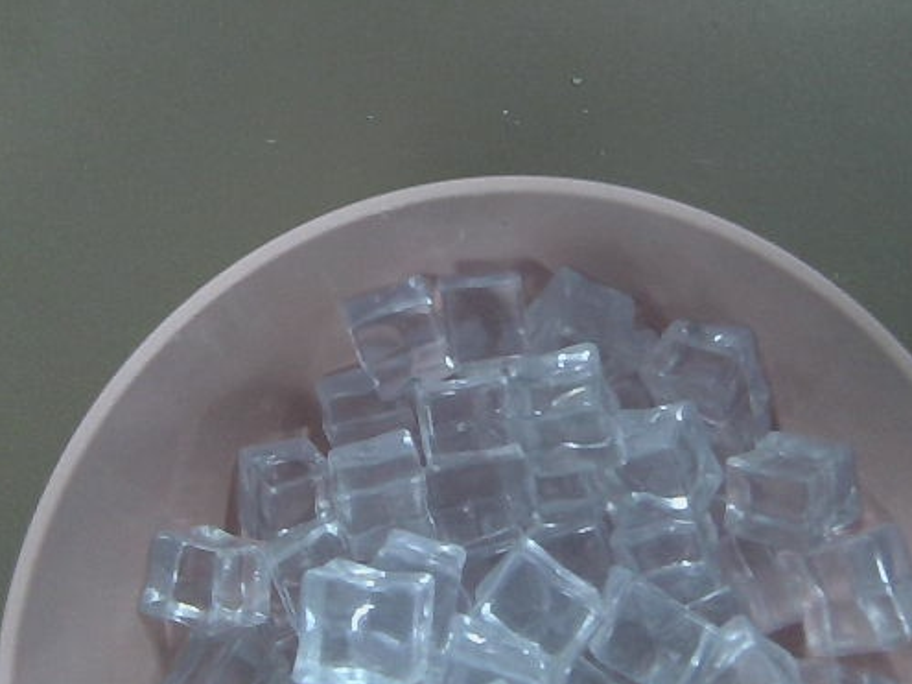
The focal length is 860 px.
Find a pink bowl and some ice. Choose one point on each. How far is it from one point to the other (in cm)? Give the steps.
Pink bowl: at (223, 375), depth ≈ 19.9 cm
Ice: at (207, 574), depth ≈ 21.0 cm
Offset across the image ≈ 5.0 cm
Depth offset = 21.0 - 19.9 = 1.1 cm
Total distance = sqrt(offset across the image^2 + depth offset^2) = sqrt(5.0^2 + 1.1^2) = 5.1 cm
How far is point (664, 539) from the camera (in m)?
0.202
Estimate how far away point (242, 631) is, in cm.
21.0
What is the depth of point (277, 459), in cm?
22.7
